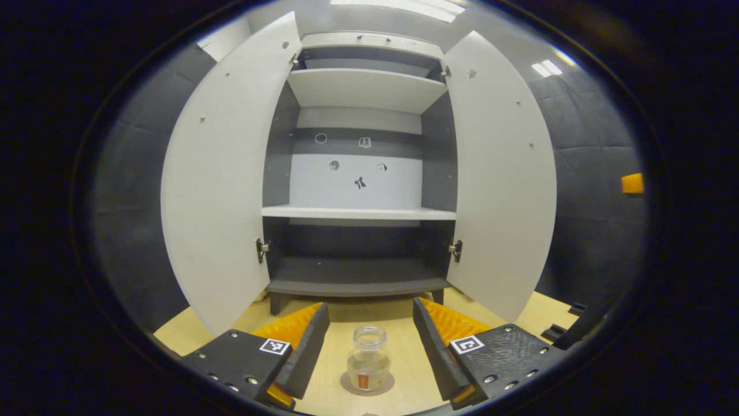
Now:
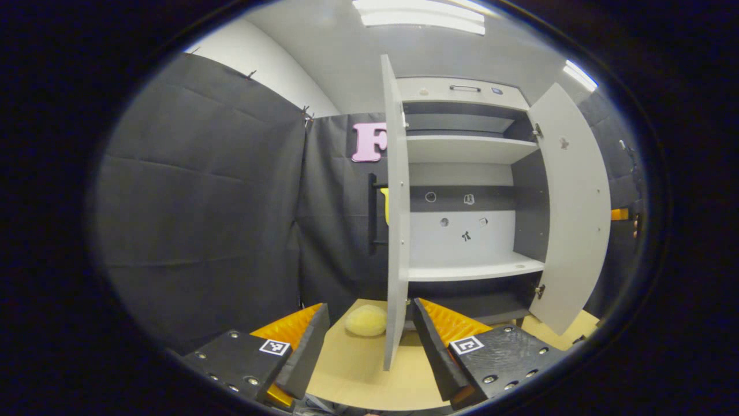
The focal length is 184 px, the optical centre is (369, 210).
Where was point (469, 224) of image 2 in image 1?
[364, 169]
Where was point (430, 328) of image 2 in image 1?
on the gripper
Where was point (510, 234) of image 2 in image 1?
[417, 186]
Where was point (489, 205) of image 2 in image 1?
[389, 151]
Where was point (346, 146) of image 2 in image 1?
hidden
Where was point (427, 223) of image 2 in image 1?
[314, 165]
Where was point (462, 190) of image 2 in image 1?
[359, 133]
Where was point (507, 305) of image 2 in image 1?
[417, 269]
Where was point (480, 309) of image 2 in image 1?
[377, 270]
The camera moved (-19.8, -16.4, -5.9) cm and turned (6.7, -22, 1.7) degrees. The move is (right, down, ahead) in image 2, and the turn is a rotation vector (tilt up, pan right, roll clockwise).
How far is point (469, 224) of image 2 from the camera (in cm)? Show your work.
Same point in image 1: (364, 169)
Lens distortion: too large to triangulate
Depth ~ 71.1 cm
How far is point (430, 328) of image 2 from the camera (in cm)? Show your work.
Same point in image 1: it moves with the camera, so can't triangulate
Depth ~ 9.5 cm
